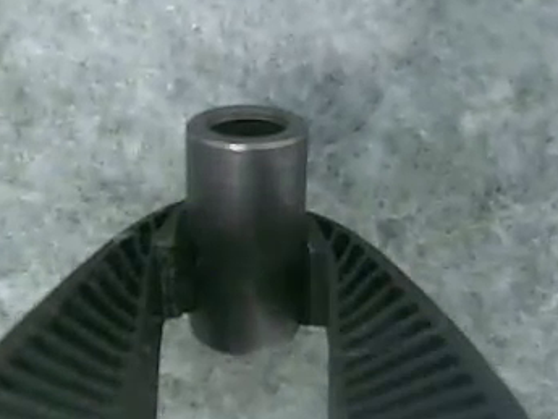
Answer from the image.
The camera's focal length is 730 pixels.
Seen from the camera, the held sleeve lies at a depth of 10.8 cm.
The longest visible dimension of the held sleeve is 4.0 cm.
The real width of the held sleeve is roughly 2.0 cm.
